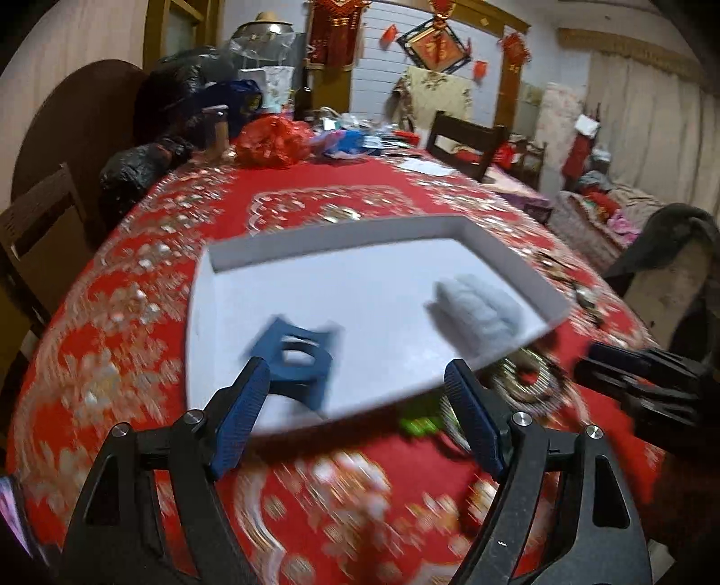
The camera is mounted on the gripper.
Operator: depth of the spot at pixel [417, 167]
Robot: 68.0 centimeters
Operator: The spot at pixel [338, 162]: less than 100 centimeters from camera?
Robot: Yes
Operator: Please report the distance between the lens and the spot at pixel [344, 198].
Robot: 46.2 centimeters
